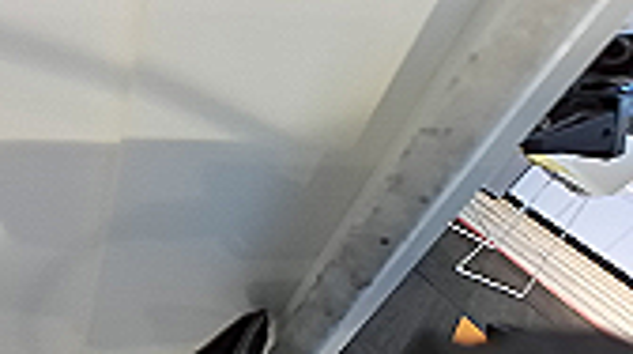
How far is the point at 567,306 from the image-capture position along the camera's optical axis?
227.4 cm

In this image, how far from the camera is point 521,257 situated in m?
2.54

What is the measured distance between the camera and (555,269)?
249.0 cm

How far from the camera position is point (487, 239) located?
100.67 inches

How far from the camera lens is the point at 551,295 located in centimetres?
231.2

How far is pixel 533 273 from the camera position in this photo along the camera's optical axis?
8.017 ft

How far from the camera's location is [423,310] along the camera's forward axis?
168.5 centimetres

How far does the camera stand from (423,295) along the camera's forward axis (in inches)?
70.09

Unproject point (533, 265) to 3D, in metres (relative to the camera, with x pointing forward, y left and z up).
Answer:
(2.527, -1.658, -0.597)

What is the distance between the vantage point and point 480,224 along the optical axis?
102.86 inches
